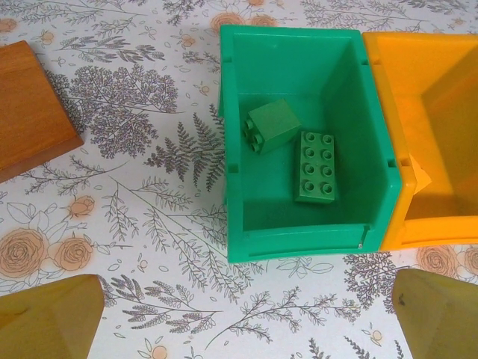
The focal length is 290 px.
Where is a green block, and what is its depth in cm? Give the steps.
Pixel: (316, 168)
Endpoints: (314, 202), (317, 133)
Span in the image = sqrt((317 - 314)^2 + (202 - 133)^2) = 69 px
Actual span: about 6.5 cm
Depth = focal length * actual span / span in the image = 290 * 6.5 / 69 = 27.3 cm
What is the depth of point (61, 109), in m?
0.258
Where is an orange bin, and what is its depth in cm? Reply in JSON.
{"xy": [426, 72], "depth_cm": 28.6}
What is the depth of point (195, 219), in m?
0.255
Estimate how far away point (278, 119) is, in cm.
26.0
